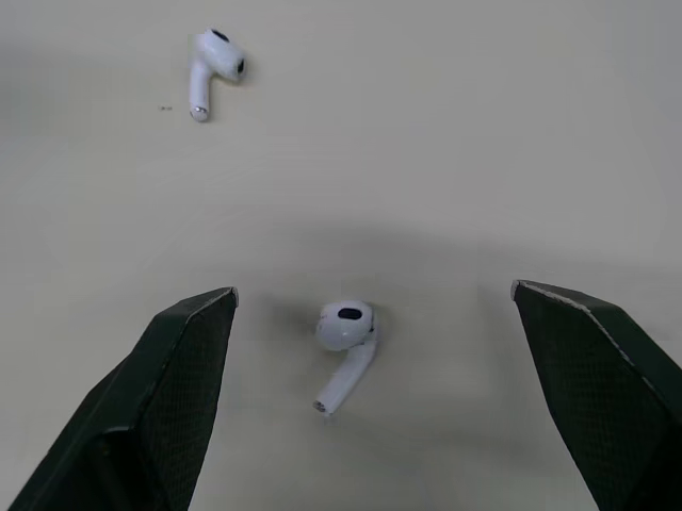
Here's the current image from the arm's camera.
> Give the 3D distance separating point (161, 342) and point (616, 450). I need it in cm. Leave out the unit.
7.5
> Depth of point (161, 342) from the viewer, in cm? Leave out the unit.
6.8
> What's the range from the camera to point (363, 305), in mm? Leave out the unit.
123
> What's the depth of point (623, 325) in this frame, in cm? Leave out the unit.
7.0
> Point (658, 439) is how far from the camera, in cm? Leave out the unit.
5.8
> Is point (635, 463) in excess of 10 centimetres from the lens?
nope
